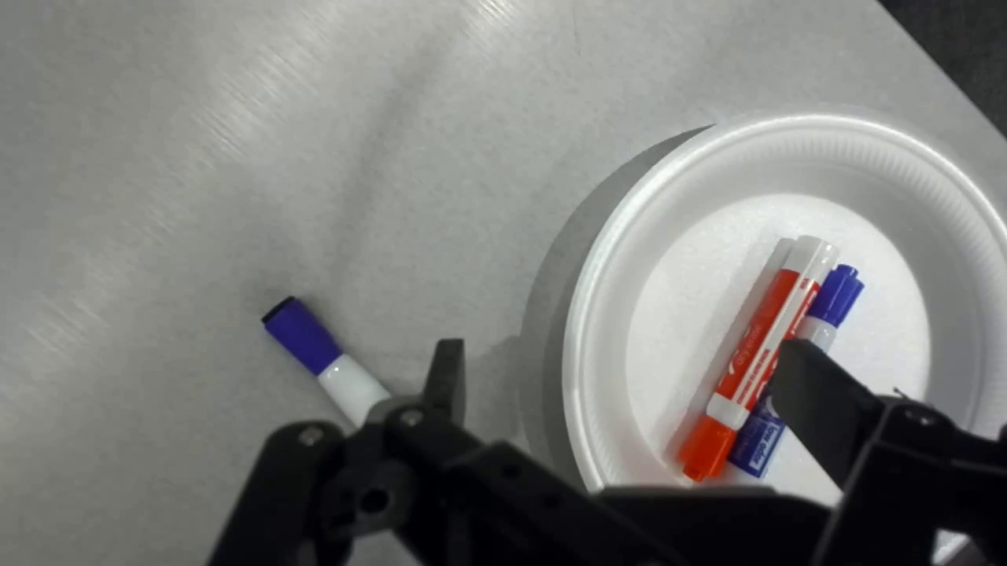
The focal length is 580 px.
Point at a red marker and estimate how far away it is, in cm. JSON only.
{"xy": [759, 350], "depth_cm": 25.4}
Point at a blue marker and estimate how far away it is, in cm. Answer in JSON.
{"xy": [822, 322], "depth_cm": 25.8}
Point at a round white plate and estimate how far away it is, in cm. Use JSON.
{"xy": [586, 314], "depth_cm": 23.7}
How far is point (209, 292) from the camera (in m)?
0.24
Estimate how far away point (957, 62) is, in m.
0.29
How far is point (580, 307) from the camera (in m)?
0.24
